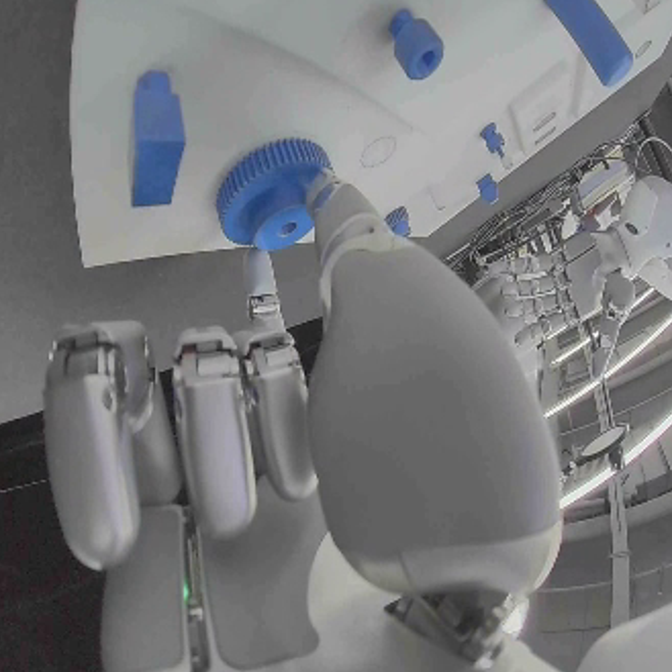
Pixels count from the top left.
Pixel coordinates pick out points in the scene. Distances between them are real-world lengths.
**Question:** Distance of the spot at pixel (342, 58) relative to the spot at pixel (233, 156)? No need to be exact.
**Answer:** About 6 centimetres

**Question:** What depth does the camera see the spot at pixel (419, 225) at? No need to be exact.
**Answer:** About 31 centimetres

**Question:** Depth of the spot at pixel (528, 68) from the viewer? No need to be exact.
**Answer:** About 11 centimetres

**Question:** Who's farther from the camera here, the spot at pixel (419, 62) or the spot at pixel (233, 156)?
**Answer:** The spot at pixel (233, 156)

